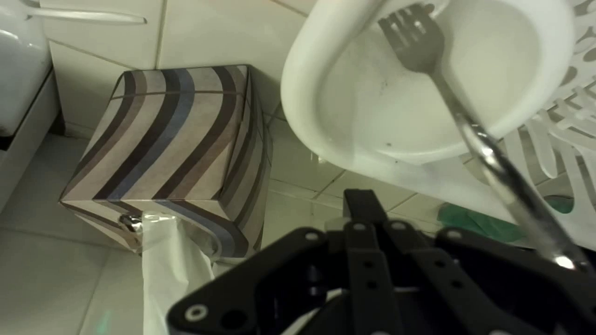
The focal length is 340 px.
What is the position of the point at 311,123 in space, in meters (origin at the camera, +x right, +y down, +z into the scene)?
(0.006, -0.023, 0.172)

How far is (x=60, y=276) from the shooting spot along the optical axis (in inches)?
12.53

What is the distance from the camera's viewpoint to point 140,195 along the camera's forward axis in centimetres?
22.1

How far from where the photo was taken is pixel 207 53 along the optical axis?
0.914ft

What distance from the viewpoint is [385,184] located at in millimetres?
439

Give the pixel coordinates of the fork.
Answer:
[486, 148]

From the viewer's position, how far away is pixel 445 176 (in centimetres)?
21.4

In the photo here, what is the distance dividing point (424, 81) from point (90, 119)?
328mm

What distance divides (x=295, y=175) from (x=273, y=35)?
0.666ft

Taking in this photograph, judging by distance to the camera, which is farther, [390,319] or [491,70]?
[491,70]

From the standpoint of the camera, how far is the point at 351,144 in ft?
0.63

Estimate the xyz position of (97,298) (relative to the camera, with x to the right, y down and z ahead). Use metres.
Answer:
(-0.192, 0.121, 0.322)

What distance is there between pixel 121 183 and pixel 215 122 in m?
0.07

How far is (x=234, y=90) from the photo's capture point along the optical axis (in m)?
0.27

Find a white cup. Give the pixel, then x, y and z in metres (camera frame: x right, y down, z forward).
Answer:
[300, 88], at (0.000, -0.037, 0.153)

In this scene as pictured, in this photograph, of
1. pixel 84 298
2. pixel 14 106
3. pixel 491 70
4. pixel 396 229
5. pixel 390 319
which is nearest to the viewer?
pixel 390 319

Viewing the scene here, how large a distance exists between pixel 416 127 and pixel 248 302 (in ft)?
0.52

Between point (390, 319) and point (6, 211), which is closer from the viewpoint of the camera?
point (390, 319)

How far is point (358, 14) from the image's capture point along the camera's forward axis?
12.0 cm
